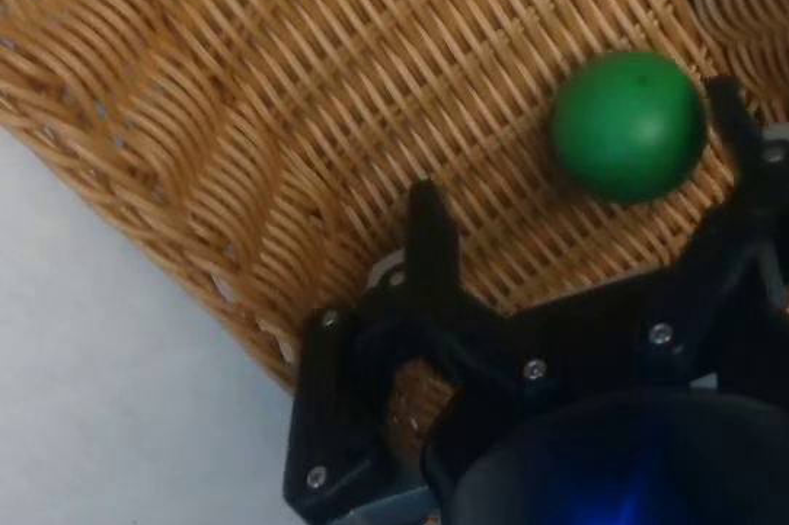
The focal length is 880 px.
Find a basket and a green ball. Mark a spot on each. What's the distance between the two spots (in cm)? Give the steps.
Basket: at (243, 80), depth ~ 26.0 cm
Green ball: at (629, 127), depth ~ 24.5 cm
Difference in the image plane ~ 11.1 cm
Depth difference = 26.0 - 24.5 = 1.5 cm
Distance = sqrt(difference in the image plane**2 + depth difference**2) = sqrt(11.1**2 + 1.5**2) = 11.2 cm
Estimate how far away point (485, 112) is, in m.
0.28
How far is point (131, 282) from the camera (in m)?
0.30
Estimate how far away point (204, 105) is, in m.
0.25
